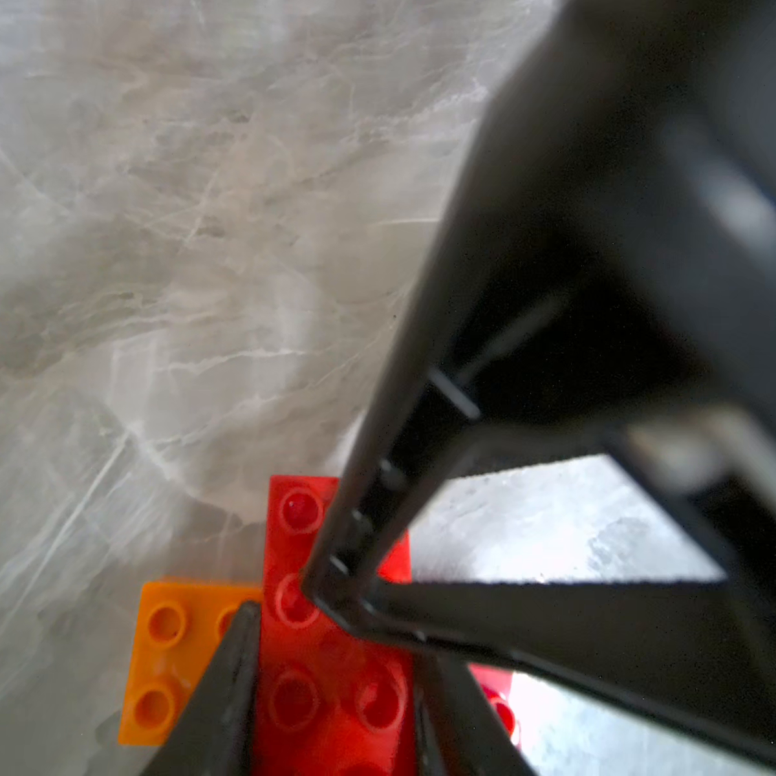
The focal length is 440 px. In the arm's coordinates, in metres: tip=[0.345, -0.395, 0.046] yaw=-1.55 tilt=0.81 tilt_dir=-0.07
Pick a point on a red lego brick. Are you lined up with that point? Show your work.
Red lego brick: pixel (333, 715)
Where the gripper would land, going straight down: (333, 629)
Error right in the picture ~ -0.001 m
Error up in the picture ~ -0.012 m
Picture right, in the arm's axes = (cos(yaw), sin(yaw)) = (cos(-1.55), sin(-1.55)) = (0.021, -1.000)
Picture up, in the arm's axes = (-sin(yaw), cos(yaw)) = (1.000, 0.021)
Move = error right * picture right + error up * picture up = -0.001 * (0.021, -1.000) + (-0.012) * (1.000, 0.021) = (-0.012, 0.001) m
Target = tip + move = (0.345, -0.395) + (-0.012, 0.001) = (0.333, -0.394) m
Distance to move = sqrt((-0.012)**2 + 0.001**2) = 0.012 m
Lined up (within 0.02 m)? 0.012 < 0.02, so yes
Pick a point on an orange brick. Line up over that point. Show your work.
Orange brick: pixel (187, 612)
Where the gripper would land, going straight down: (333, 629)
Error right in the picture ~ -0.034 m
Error up in the picture ~ 0.002 m
Picture right, in the arm's axes = (cos(yaw), sin(yaw)) = (cos(-1.55), sin(-1.55)) = (0.021, -1.000)
Picture up, in the arm's axes = (-sin(yaw), cos(yaw)) = (1.000, 0.021)
Move = error right * picture right + error up * picture up = -0.034 * (0.021, -1.000) + 0.002 * (1.000, 0.021) = (0.001, 0.034) m
Target = tip + move = (0.345, -0.395) + (0.001, 0.034) = (0.346, -0.361) m
Distance to move = sqrt(0.001**2 + 0.034**2) = 0.034 m
Already lined up (within 0.02 m)? 0.034 >= 0.02, so no
